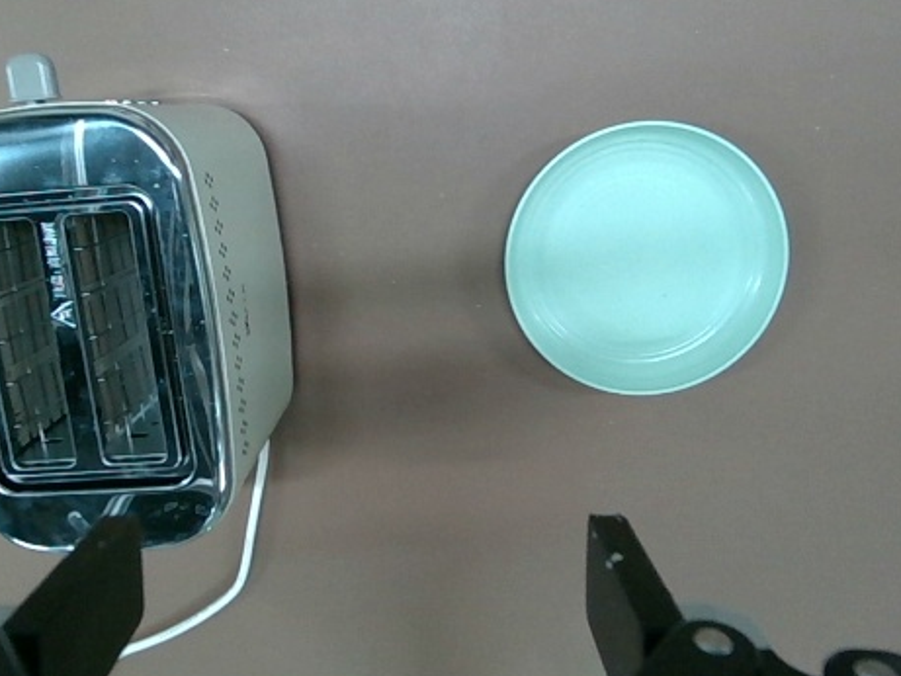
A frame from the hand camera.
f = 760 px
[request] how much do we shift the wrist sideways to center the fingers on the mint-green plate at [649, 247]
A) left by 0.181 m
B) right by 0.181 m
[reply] B
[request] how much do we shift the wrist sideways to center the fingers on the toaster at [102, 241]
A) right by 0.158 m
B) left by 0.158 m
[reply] B
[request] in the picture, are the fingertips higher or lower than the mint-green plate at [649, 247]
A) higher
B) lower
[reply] B
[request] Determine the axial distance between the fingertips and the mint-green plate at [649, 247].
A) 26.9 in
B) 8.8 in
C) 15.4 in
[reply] C
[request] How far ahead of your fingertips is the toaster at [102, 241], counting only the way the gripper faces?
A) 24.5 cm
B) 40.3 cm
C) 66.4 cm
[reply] A
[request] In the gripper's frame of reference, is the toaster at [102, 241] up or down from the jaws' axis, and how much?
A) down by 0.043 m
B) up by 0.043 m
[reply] B
